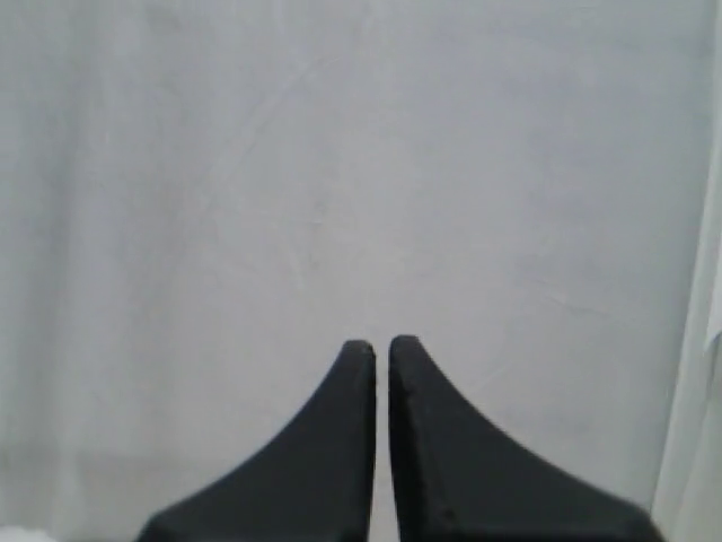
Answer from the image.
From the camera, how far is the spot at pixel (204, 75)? 72.5 centimeters
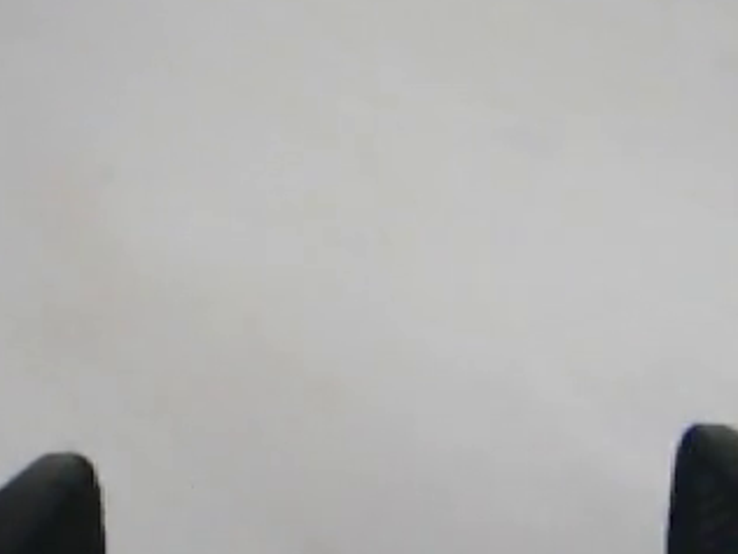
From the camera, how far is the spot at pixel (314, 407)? 24.4 centimeters
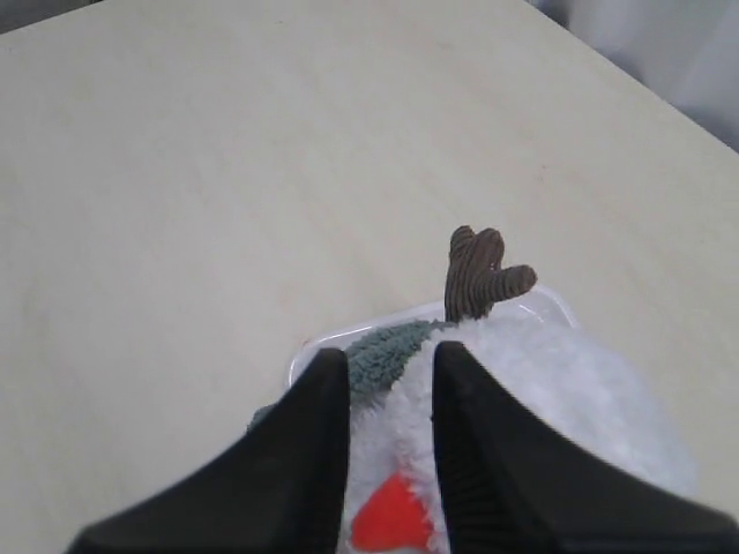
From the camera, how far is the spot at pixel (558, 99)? 52.3 centimeters
